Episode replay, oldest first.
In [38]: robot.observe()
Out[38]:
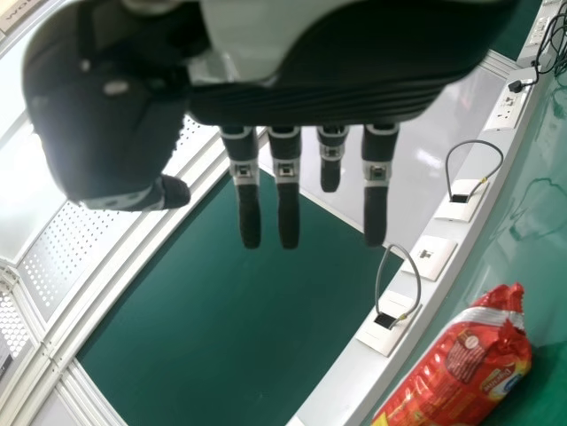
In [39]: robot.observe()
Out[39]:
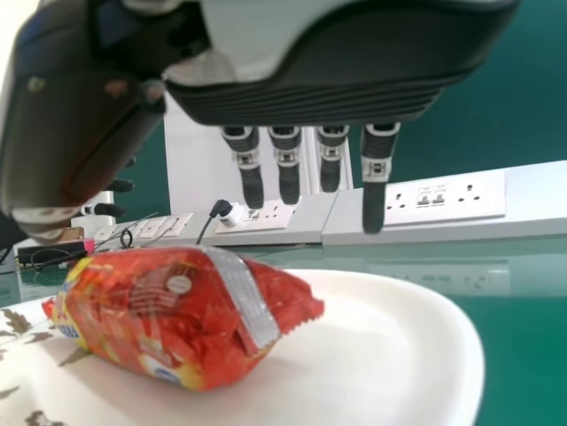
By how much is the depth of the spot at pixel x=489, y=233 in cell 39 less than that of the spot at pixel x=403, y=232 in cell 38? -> 31 cm
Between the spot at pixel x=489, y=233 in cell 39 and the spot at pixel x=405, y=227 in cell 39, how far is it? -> 11 cm
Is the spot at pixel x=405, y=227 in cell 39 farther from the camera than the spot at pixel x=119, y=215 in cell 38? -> no
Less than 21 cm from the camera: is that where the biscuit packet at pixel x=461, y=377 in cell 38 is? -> yes
